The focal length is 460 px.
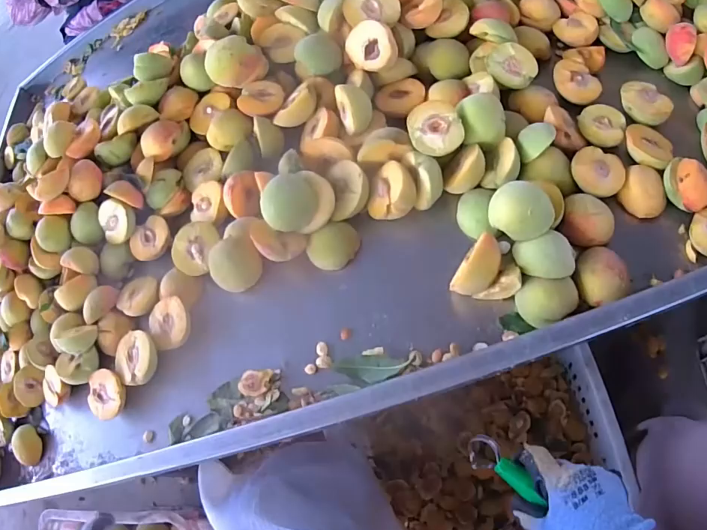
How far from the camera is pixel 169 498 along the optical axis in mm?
863

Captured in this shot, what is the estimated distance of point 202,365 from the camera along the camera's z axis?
511 mm

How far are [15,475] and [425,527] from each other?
654 mm

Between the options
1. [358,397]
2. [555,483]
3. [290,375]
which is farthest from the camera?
[290,375]

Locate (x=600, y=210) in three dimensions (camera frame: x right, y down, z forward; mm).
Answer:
(248, -65, 418)

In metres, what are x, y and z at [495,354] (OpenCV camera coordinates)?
(0.121, 0.073, 0.372)

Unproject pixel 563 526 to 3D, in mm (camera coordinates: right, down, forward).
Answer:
(163, 188, 280)

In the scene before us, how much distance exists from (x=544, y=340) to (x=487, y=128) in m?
0.232

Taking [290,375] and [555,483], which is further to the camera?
[290,375]

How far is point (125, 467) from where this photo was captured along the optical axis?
43.6cm

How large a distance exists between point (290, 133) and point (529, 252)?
1.122ft

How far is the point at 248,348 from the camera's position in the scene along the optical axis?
0.501m

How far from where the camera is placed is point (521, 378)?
62.6cm

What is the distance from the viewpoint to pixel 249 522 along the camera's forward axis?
1.258ft

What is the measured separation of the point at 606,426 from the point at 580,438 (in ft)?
0.354

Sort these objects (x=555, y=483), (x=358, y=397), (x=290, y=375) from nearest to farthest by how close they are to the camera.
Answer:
1. (x=555, y=483)
2. (x=358, y=397)
3. (x=290, y=375)

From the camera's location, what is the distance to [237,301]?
21.19 inches

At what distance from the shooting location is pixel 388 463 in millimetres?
642

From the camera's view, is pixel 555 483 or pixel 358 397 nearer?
pixel 555 483

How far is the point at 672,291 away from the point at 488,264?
18.7 centimetres

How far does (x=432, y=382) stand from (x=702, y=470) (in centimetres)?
29.5

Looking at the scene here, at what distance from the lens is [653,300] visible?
1.183 feet
